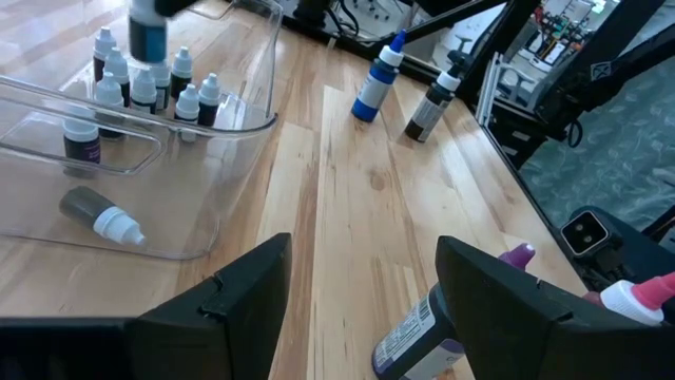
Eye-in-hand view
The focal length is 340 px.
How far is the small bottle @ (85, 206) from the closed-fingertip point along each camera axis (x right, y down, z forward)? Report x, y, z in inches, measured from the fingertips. (-6.0, -0.5, 3.2)
